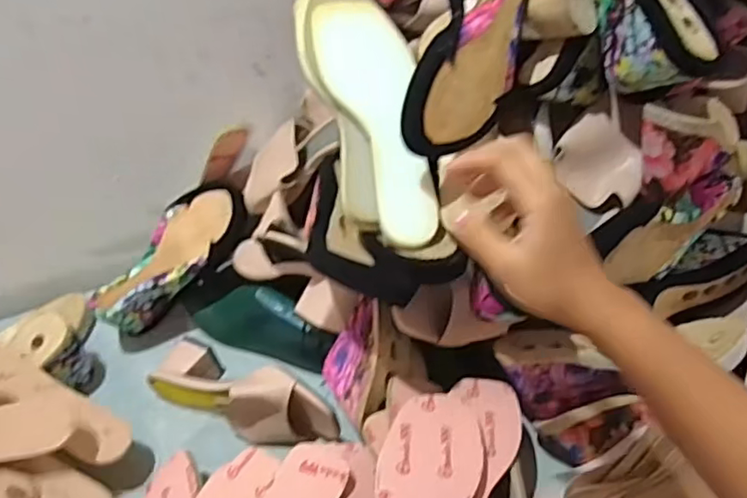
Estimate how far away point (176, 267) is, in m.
0.661
